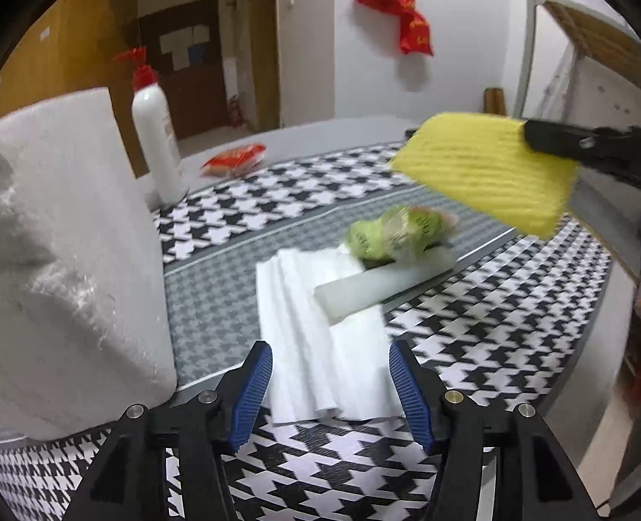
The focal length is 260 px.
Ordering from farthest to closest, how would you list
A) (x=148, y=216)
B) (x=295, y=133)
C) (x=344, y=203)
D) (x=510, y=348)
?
(x=295, y=133), (x=344, y=203), (x=148, y=216), (x=510, y=348)

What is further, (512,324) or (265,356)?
(512,324)

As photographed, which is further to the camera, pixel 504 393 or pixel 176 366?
pixel 176 366

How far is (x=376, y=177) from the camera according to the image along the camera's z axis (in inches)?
11.50

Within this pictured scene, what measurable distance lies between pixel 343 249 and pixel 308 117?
1562 mm

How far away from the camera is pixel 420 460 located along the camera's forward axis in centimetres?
9.6

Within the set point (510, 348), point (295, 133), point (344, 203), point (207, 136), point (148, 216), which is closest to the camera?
point (510, 348)

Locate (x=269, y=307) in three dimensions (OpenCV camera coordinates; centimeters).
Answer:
(-3.3, 3.0, 16.5)

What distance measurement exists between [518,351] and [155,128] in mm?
374

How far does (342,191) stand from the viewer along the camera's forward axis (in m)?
0.27

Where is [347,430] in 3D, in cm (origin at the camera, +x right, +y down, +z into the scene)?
(1.3, 8.6, 11.2)

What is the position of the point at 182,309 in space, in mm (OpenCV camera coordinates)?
(-101, 34, 169)

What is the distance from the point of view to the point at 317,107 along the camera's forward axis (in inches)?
52.24

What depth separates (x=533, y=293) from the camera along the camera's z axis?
0.540 feet

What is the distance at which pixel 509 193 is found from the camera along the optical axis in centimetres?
9.9

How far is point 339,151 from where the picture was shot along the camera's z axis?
353 mm

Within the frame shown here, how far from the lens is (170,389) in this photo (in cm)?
11.8

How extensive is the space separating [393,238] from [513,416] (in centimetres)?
12.2

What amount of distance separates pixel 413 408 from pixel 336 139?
40.0 centimetres

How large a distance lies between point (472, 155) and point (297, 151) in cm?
28.1

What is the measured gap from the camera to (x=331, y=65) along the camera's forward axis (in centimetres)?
102.7

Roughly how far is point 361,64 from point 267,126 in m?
1.66

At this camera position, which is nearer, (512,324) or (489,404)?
(489,404)
